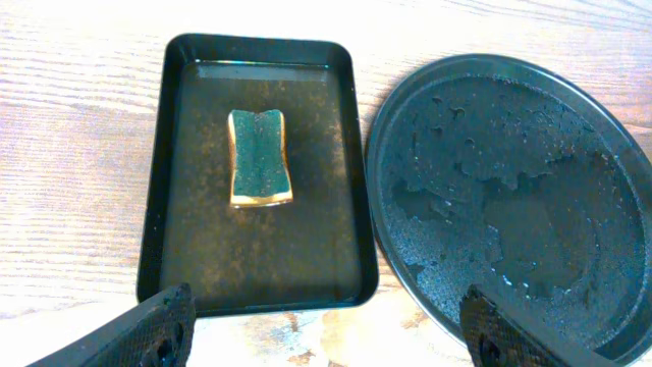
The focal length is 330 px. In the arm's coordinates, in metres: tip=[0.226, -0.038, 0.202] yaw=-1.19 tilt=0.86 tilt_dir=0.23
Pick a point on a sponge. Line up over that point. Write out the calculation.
Sponge: pixel (261, 187)
Where the gripper would land: (285, 313)
Offset right in the image ~ -0.028 m
Offset up in the image ~ 0.105 m
Image right, in the arm's axes = (cos(yaw), sin(yaw)) = (cos(-1.19), sin(-1.19)) = (0.372, -0.928)
Image up, in the arm's axes = (-sin(yaw), cos(yaw)) = (0.928, 0.372)
Move = offset right * image right + offset up * image up = -0.028 * (0.372, -0.928) + 0.105 * (0.928, 0.372) = (0.087, 0.065) m
New position = tip + move = (0.226, -0.038) + (0.087, 0.065) = (0.313, 0.027) m
Length of the move = sqrt(0.087**2 + 0.065**2) = 0.109 m
Lined up already (within 0.02 m)? 0.109 >= 0.02, so no
